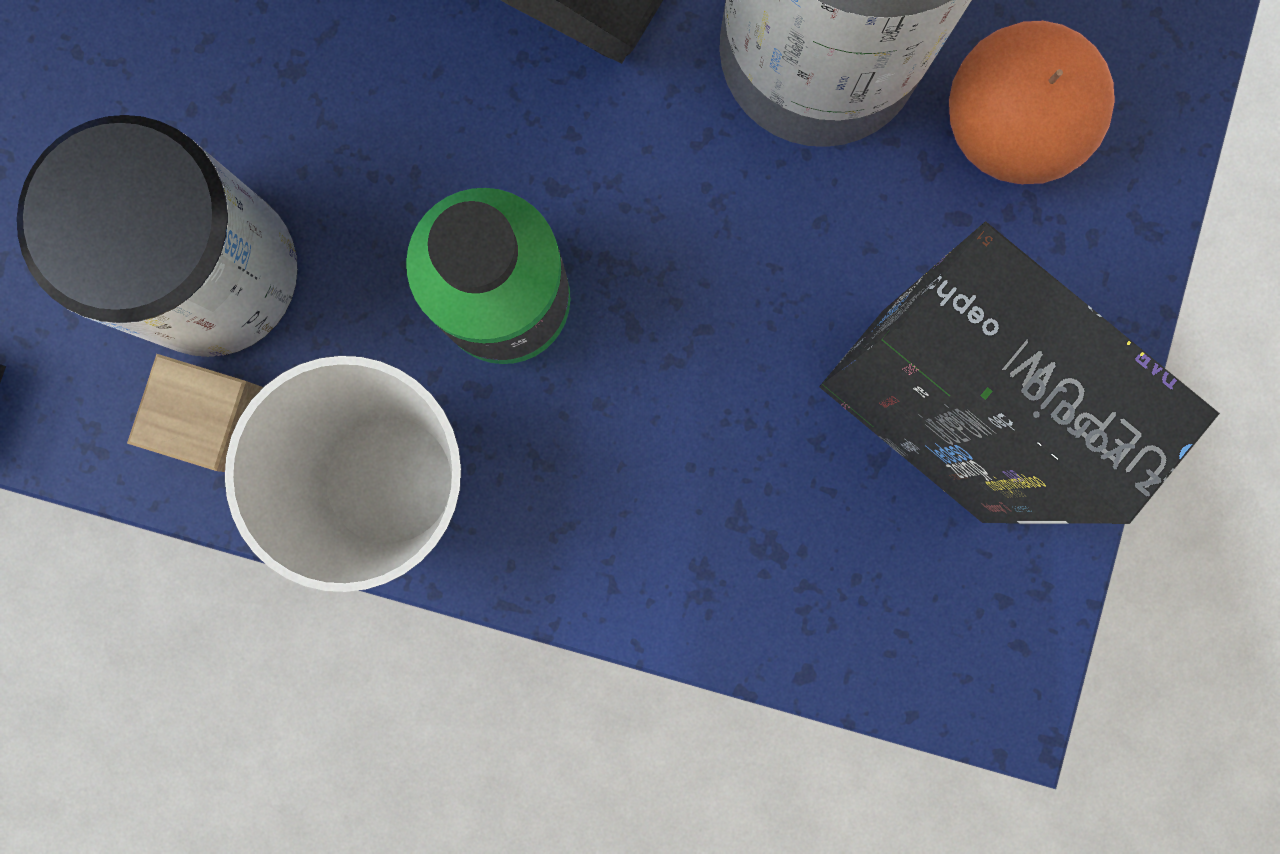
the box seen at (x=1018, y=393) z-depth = 41.5 centimeters
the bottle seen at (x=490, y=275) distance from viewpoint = 48.1 centimeters
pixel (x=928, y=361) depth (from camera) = 42.1 centimeters
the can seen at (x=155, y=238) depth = 48.9 centimeters
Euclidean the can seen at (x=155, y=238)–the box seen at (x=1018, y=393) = 29.6 centimeters
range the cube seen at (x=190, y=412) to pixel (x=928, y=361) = 29.8 centimeters
